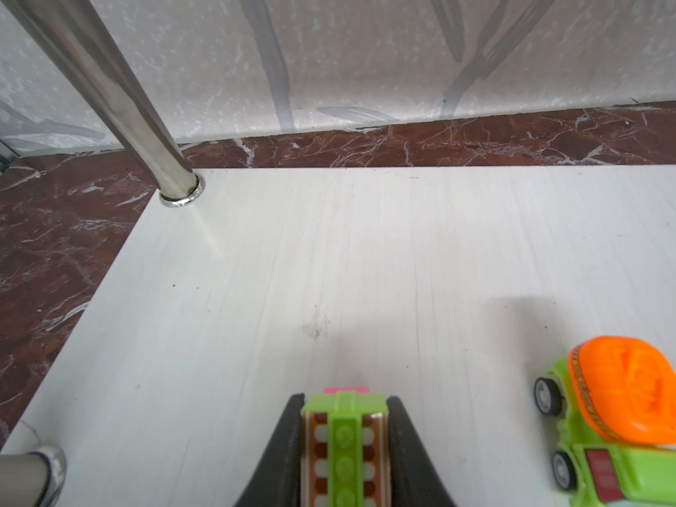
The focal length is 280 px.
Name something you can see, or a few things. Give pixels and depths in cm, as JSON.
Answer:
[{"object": "orange-topped truck", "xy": [622, 417], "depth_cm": 8.0}]

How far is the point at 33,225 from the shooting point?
1.009 feet

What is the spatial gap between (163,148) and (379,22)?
242mm

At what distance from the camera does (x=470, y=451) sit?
0.353 ft

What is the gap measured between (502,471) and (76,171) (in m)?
0.471

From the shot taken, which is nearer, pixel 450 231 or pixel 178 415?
pixel 178 415

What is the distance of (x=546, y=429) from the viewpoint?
107 mm

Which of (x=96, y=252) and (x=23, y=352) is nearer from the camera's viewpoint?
(x=23, y=352)

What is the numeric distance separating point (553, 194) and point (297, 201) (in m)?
0.160

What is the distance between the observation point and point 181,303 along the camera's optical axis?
15.9 cm

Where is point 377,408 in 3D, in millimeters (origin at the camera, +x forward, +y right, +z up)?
(80, 11, -41)

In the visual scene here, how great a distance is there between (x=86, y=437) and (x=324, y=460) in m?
0.119

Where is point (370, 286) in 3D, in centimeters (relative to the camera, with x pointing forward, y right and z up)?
(15.0, 1.8, -1.6)

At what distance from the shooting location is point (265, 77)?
0.330 m

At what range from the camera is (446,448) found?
0.109 m

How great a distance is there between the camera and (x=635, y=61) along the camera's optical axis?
30.0 cm

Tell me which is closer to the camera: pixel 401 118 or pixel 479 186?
pixel 479 186

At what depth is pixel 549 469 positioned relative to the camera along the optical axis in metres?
0.101
